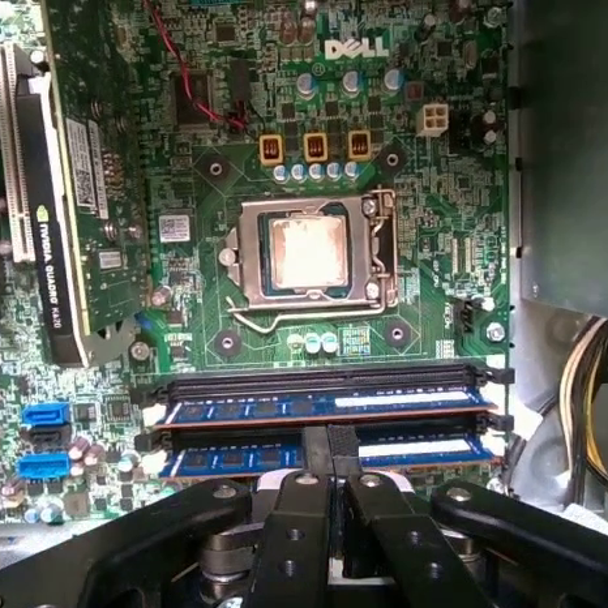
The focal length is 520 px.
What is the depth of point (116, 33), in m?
0.21
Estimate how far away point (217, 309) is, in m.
0.23
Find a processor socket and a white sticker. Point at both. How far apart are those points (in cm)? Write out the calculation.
Processor socket: pixel (299, 255), depth: about 21.9 cm
White sticker: pixel (174, 227), depth: about 22.3 cm
Offset across the image: about 5.6 cm
Depth offset = 22.3 - 21.9 = 0.4 cm
Straight-line distance = sqrt(offset across the image^2 + depth offset^2) = sqrt(5.6^2 + 0.4^2) = 5.6 cm
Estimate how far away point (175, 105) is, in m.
0.22
